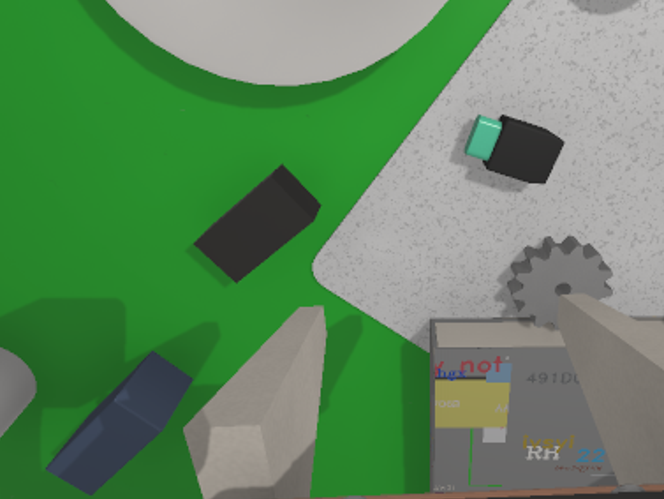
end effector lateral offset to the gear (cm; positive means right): 6.4
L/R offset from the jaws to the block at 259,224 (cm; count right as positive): -6.9
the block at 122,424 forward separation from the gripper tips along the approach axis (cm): 6.7
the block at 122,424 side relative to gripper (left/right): left
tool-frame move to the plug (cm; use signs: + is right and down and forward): (3.9, -2.1, 8.1)
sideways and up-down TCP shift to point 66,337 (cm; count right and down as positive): (-18.9, 9.1)
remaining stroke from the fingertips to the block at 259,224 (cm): 8.1
